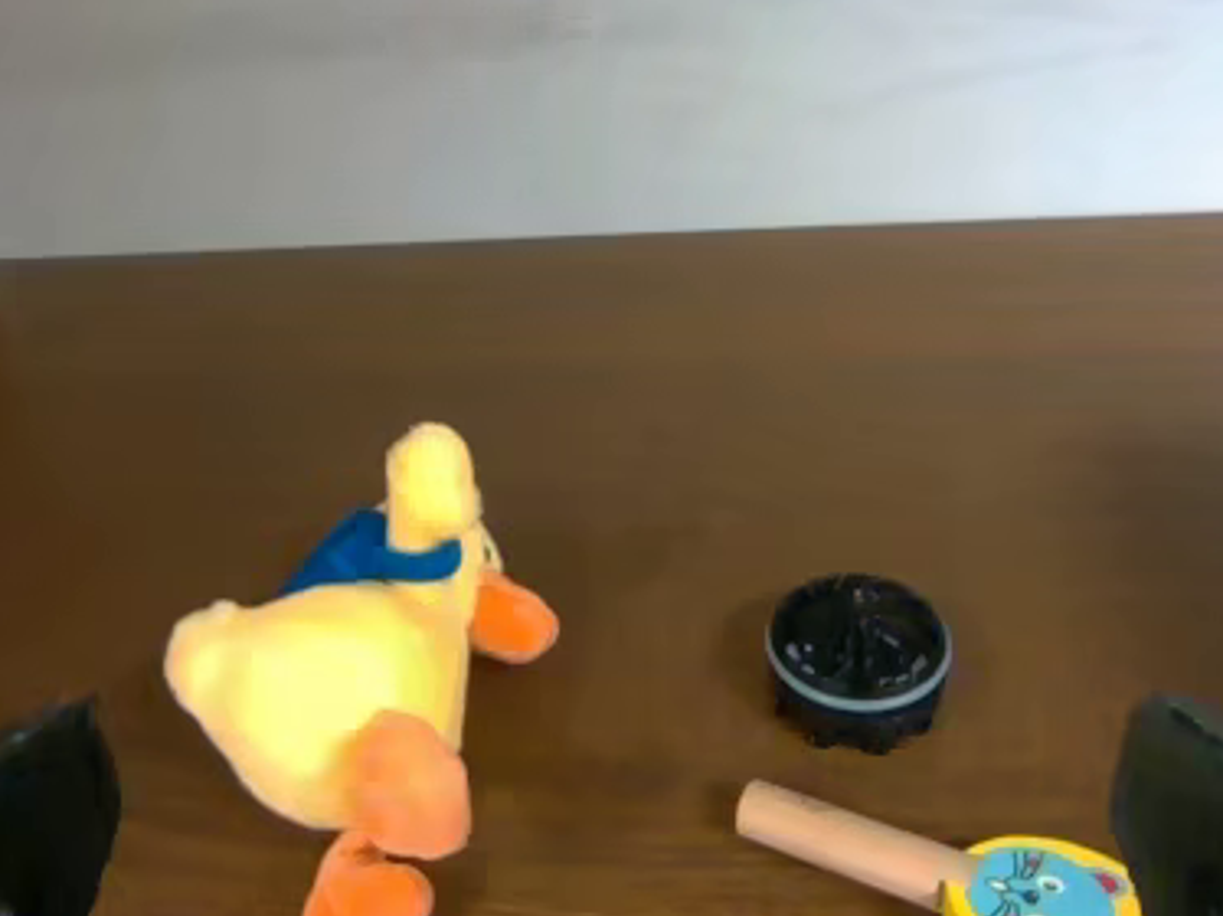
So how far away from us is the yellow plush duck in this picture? 10.6 inches
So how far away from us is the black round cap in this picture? 11.9 inches
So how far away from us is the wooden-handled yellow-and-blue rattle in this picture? 9.6 inches
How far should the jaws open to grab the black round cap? 2.0 inches
